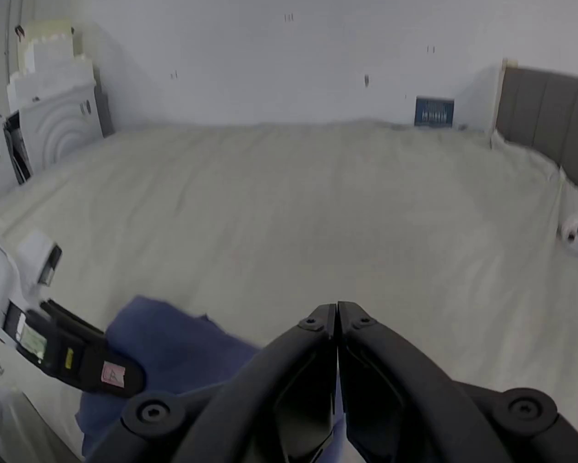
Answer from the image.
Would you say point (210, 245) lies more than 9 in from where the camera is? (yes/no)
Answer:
yes
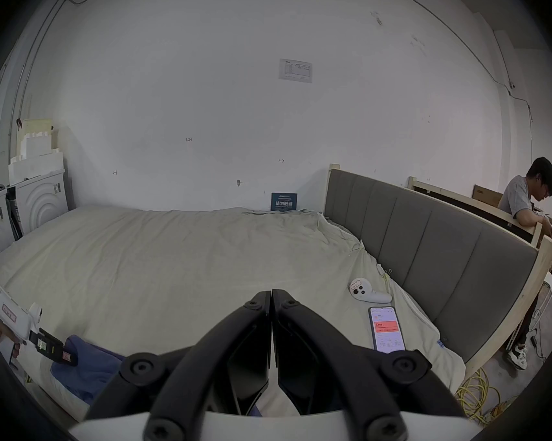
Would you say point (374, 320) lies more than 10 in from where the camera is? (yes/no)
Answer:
yes
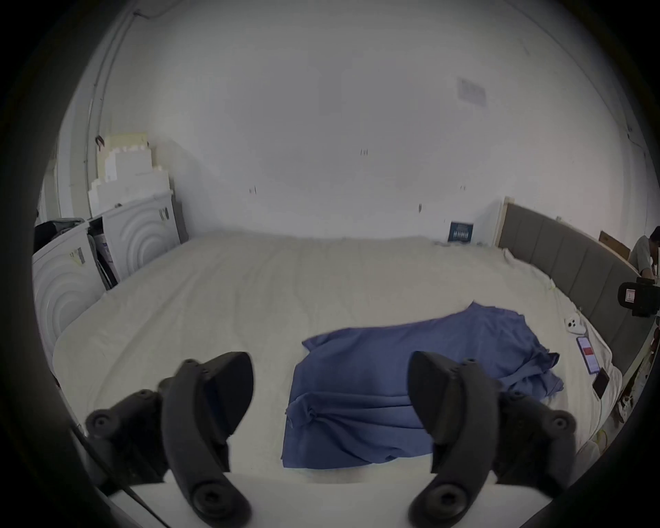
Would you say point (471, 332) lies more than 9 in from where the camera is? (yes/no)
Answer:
yes
